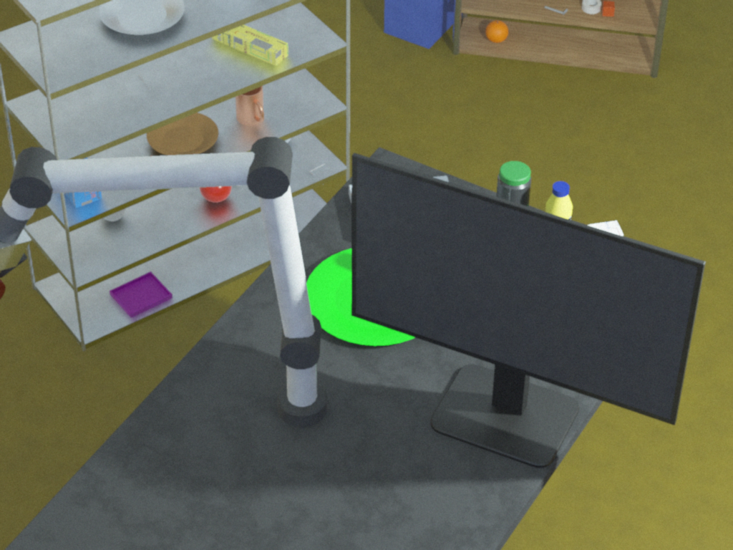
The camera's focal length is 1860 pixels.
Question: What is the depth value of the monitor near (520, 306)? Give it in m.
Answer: That's 2.97m.

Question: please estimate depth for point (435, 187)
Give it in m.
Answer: Maybe 2.88m.

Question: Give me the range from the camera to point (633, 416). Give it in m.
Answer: It's roughly 4.28m from the lens.

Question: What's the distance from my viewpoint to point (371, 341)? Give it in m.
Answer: Close to 3.27m.

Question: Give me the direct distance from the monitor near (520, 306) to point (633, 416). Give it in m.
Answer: About 1.39m, straight-line.

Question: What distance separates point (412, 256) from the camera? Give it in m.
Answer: It's about 3.00m away.

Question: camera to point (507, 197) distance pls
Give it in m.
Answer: 3.42m.

